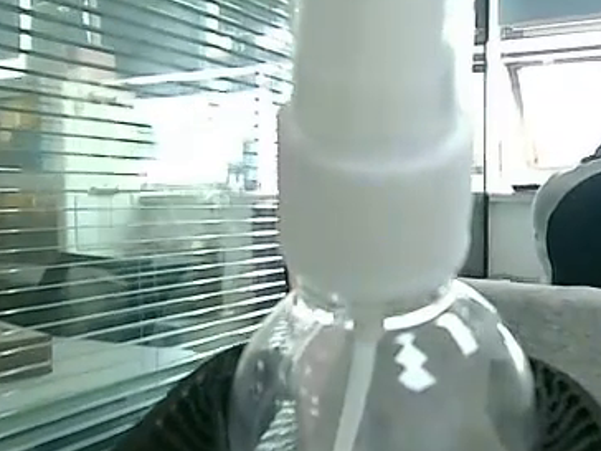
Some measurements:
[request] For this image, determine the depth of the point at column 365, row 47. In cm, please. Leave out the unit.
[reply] 8.3
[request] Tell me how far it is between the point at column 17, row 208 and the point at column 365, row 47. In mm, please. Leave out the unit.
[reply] 1040
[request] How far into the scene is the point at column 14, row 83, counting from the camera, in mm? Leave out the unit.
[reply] 1049
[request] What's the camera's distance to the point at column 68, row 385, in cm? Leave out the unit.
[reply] 110.9
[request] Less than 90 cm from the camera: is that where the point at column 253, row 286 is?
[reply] no
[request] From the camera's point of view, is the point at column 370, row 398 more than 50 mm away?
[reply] yes
